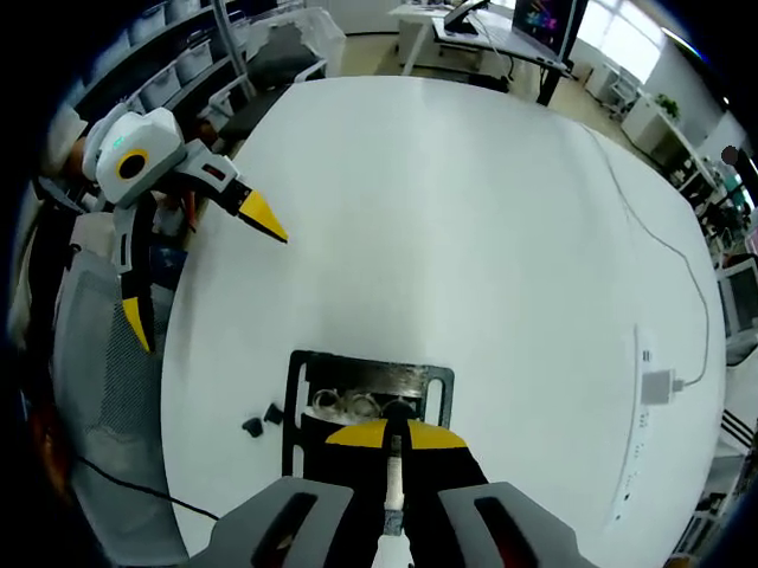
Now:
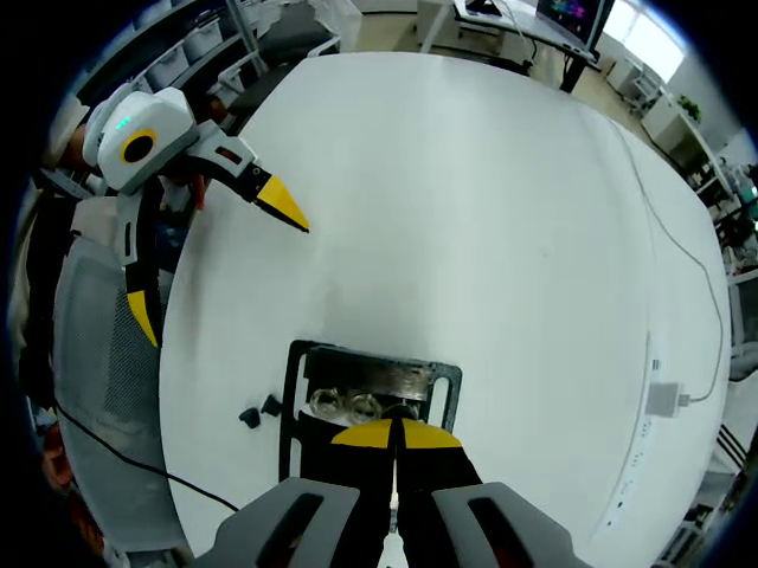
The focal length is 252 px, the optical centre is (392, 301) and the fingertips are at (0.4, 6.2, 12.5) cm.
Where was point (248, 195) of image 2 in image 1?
[232, 209]
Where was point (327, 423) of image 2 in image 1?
[328, 422]
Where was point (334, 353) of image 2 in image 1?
[332, 358]
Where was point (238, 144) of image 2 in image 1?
[223, 162]
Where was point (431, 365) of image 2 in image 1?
[424, 367]
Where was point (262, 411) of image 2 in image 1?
[265, 420]
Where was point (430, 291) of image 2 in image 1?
[418, 299]
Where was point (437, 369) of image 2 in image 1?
[430, 372]
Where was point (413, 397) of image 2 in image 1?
[409, 394]
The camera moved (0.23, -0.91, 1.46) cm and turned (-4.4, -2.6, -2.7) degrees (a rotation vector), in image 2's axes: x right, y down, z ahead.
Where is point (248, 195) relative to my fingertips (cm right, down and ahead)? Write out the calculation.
Match in image 1: (232, 209)
Lens distortion: too large to triangulate
Depth by eye ≈ 14.6 cm
Right of the camera ≈ -10.3 cm
Down from the camera ≈ -7.5 cm
Offset = (right, down, depth) - fingertips = (-10.3, -7.5, 14.6) - (0.4, 6.2, 12.5) = (-10.7, -13.7, 2.1) cm
Would closing now pinch that exact spot? no
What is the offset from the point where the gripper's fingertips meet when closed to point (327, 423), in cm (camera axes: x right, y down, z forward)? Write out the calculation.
Match in image 1: (328, 422)
Lens distortion: significant, but it mostly cancels in the depth
Without the rotation = (328, 422) rotated by (4.4, 2.6, 2.7) degrees = (337, 395)
Disparity in y = 395 - 423 = -28 px
Pixels from centre = 395 - 301 = 94 px
Depth = (focal length · move down - pixels from centre · move ahead) / disparity = (252 · (-0.91) - 94 · 1.46) / (-28) = (-229.32 - 137.24) / (-28) = -366.56 / (-28) = 13.1 cm
Right of the camera ≈ -3.8 cm
Down from the camera ≈ 7.1 cm
Offset = (right, down, depth) - fingertips = (-3.8, 7.1, 13.1) - (0.4, 6.2, 12.5) = (-4.2, 0.9, 0.6) cm
Would closing now pinch that exact spot? maybe
